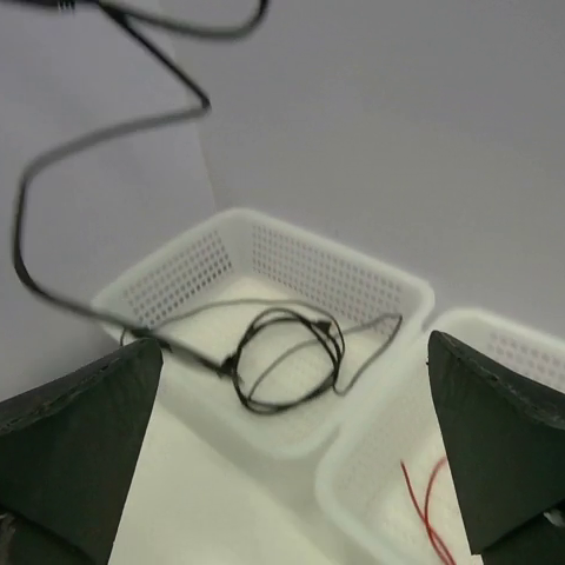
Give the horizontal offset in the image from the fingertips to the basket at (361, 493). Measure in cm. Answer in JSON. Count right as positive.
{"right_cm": 5.3}
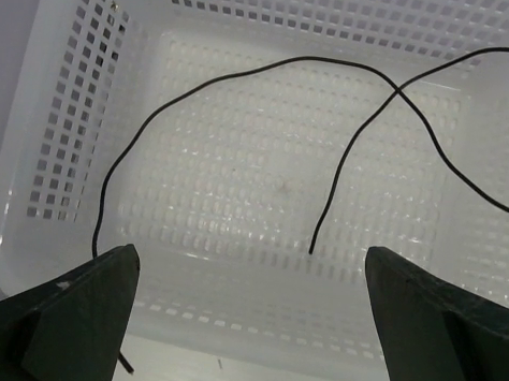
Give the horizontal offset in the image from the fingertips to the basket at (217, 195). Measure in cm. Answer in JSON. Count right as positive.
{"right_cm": -3.5}
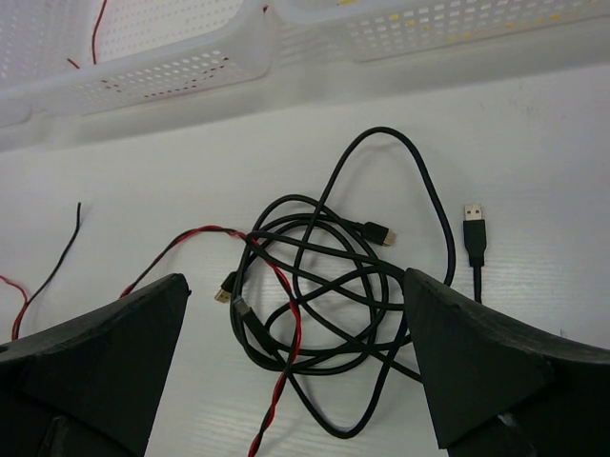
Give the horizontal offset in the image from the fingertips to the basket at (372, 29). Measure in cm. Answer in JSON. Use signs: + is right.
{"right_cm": 5.5}
